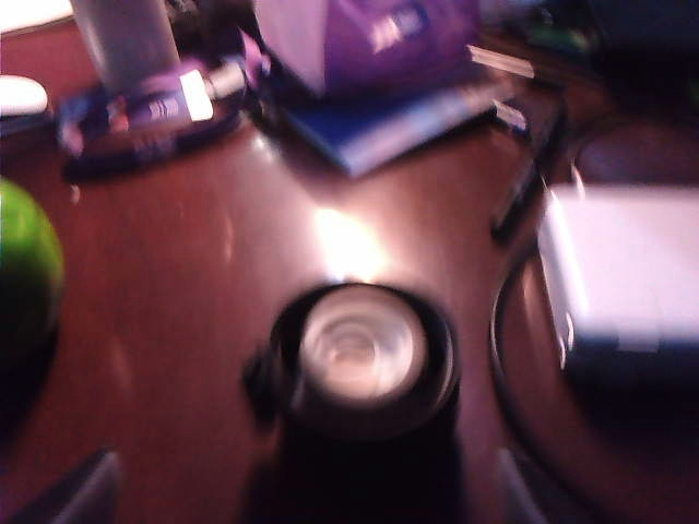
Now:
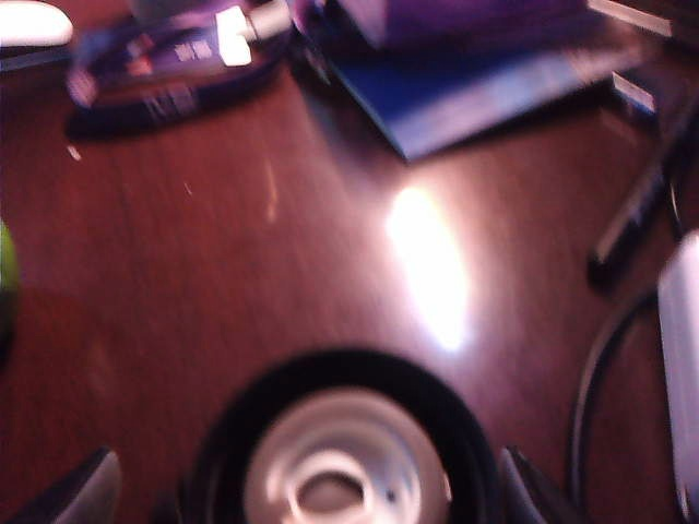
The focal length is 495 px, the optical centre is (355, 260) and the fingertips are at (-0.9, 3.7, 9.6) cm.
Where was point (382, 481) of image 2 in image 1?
[384, 341]
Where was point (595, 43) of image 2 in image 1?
[480, 82]
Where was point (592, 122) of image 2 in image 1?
[485, 142]
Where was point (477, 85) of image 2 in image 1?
[397, 116]
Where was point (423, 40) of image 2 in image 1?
[353, 88]
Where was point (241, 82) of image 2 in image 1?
[209, 130]
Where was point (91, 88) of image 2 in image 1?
[79, 143]
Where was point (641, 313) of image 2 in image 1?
[529, 257]
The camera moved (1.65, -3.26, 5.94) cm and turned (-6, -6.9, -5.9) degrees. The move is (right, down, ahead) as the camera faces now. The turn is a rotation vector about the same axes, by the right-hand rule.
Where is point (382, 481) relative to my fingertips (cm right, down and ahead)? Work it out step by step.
In image 1: (384, 341)
Lens distortion: small
Without the rotation = (384, 341) rotated by (6, 6.9, 5.9) degrees = (438, 295)
Parallax in y = 295 - 481 = -186 px
Pixels from centre = 295 - 260 = 35 px
Depth = (focal length * move down - pixels from centre * move ahead) / parallax = (495 * (-3.26) - 35 * 5.94) / (-186) = (-1613.7 - 207.9) / (-186) = -1821.6 / (-186) = 9.8 cm
Right of the camera = (x - centre x) * depth / focal length = (382 - 355) * 9.8 / 495 = 0.5 cm
Down from the camera = (y - centre y) * depth / focal length = (481 - 260) * 9.8 / 495 = 4.4 cm
Offset = (right, down, depth) - fingertips = (0.5, 4.4, 9.8) - (-0.9, 3.7, 9.6) = (1.4, 0.7, 0.2) cm
Between the fingers? yes
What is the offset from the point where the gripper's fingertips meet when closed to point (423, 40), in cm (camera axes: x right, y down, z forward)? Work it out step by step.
In image 1: (353, 88)
Lens distortion: small, but the point shifts too little to triangulate reliably
Depth ≈ 25.8 cm
Right of the camera = (x - centre x) * depth / focal length = (423 - 355) * 25.8 / 495 = 3.5 cm
Down from the camera = (y - centre y) * depth / focal length = (40 - 260) * 25.8 / 495 = -11.5 cm
Offset = (right, down, depth) - fingertips = (3.5, -11.5, 25.8) - (-0.9, 3.7, 9.6) = (4.4, -15.2, 16.2) cm
Between the fingers? no
